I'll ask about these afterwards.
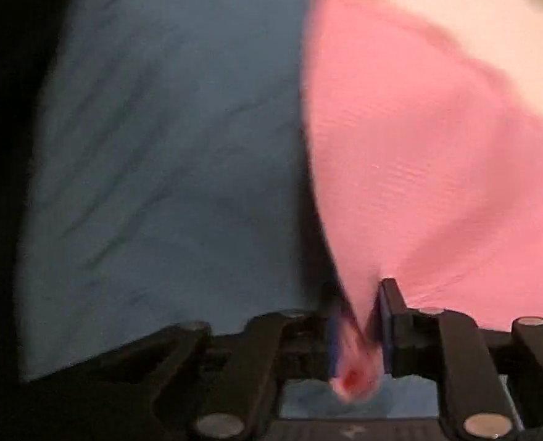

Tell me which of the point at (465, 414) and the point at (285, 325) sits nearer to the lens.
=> The point at (465, 414)
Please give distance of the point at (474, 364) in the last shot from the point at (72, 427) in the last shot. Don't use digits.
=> Sixty-eight millimetres
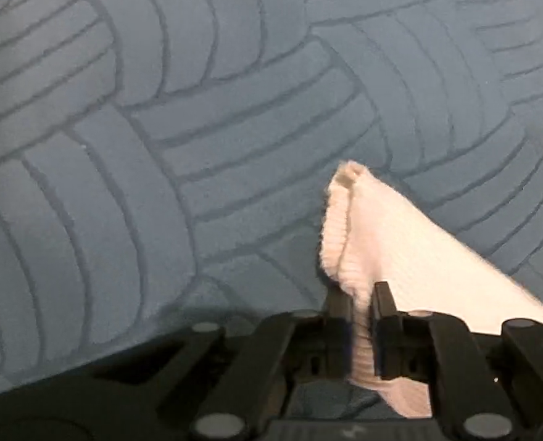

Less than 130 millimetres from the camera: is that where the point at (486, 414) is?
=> Yes
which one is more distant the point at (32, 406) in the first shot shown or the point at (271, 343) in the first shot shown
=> The point at (271, 343) in the first shot shown
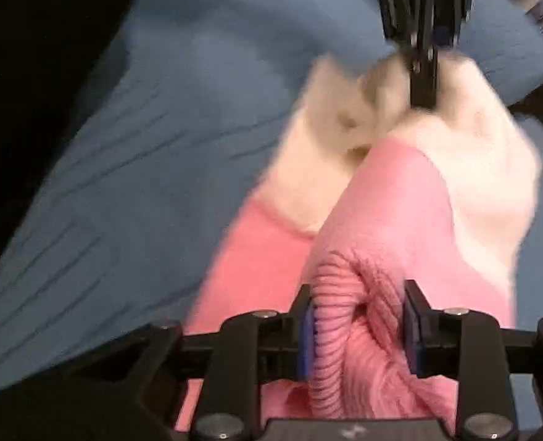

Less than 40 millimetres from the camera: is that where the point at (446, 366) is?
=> No
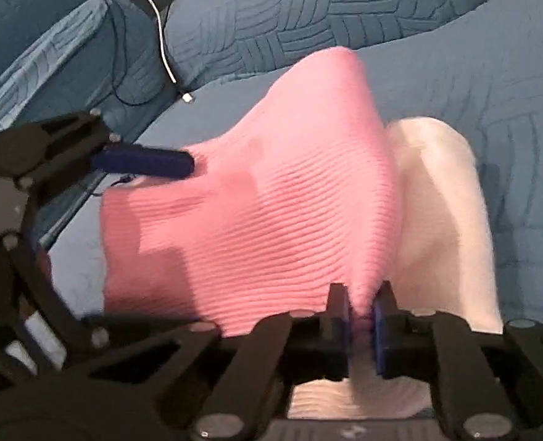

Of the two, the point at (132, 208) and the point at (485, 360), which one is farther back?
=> The point at (132, 208)
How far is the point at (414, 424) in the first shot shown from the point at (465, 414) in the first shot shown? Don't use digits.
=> Eight millimetres
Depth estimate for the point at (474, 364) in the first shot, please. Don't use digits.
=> Seventy-four millimetres
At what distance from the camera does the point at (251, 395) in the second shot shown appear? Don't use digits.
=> Sixty-seven millimetres
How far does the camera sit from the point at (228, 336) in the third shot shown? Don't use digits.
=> Ninety-two millimetres
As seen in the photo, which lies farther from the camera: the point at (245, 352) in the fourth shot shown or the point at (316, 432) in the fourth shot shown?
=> The point at (245, 352) in the fourth shot shown
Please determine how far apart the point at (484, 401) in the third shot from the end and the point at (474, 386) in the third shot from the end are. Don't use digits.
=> Five millimetres
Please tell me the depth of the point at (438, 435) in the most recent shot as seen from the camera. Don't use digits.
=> Fifty-seven millimetres
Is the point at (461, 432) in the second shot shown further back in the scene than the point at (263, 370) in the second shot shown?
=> No
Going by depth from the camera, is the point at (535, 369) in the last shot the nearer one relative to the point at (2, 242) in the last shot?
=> Yes
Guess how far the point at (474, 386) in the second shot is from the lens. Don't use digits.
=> Sixty-four millimetres
